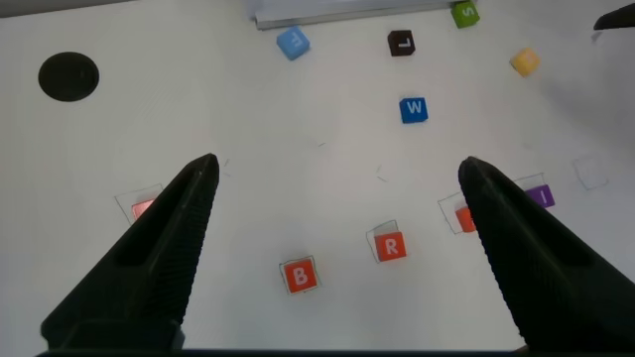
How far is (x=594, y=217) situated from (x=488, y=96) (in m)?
0.23

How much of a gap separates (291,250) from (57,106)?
0.30m

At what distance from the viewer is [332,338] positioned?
1.166 ft

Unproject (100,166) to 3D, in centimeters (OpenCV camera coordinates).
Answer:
(-22.6, -1.2, 34.0)

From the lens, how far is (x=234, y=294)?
0.34m

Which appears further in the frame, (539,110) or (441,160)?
(539,110)

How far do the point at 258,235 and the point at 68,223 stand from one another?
0.633ft

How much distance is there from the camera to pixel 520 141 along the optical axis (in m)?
0.45

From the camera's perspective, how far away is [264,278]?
13.89 inches

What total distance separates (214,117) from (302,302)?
0.23m

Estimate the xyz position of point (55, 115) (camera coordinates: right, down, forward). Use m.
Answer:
(-0.275, -0.067, 0.340)

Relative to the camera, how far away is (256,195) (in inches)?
14.44

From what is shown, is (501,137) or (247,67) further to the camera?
(501,137)

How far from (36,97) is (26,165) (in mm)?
74

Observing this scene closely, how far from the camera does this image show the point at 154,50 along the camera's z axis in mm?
372

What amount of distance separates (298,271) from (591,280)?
296mm

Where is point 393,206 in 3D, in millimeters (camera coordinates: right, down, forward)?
(101, 36, 398)

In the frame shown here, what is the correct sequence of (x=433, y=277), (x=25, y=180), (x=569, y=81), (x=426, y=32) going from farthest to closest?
(x=569, y=81), (x=426, y=32), (x=433, y=277), (x=25, y=180)

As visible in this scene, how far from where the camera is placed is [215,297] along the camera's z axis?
33.9cm

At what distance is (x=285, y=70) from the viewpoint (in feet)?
1.31

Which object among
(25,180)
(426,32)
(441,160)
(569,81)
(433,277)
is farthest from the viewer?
(569,81)

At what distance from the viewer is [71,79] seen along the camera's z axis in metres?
0.35

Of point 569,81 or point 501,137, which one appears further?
point 569,81
